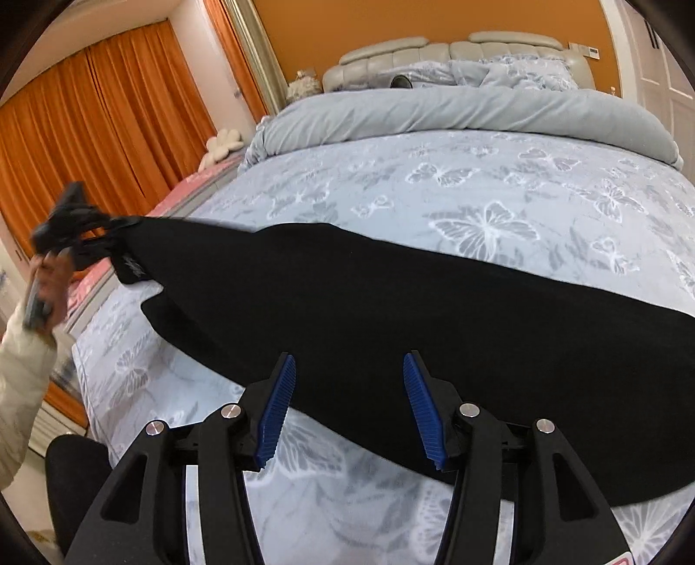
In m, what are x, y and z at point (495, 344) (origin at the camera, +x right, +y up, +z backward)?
(0.113, -0.040, -0.183)

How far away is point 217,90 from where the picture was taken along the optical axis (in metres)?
1.63

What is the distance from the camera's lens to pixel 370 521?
0.13 metres

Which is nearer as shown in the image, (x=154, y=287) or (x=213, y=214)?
(x=154, y=287)

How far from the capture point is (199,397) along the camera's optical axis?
9.51 inches

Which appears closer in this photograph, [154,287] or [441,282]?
[441,282]

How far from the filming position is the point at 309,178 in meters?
0.64

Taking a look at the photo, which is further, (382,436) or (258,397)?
(382,436)

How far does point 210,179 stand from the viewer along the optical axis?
1652mm

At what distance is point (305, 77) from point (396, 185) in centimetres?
207.3

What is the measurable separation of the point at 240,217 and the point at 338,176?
0.823 feet

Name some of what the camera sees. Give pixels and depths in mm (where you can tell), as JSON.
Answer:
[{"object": "small pale logo", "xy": [134, 269]}, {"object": "pants", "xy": [391, 339], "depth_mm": 214}]

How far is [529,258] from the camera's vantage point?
0.792 ft

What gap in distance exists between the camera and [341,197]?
484mm

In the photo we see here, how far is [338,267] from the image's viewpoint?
290 millimetres

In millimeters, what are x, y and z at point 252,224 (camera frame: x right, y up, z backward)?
(-204, 144, -534)

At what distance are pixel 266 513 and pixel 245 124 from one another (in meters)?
2.44

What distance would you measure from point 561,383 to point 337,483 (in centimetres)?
17.5
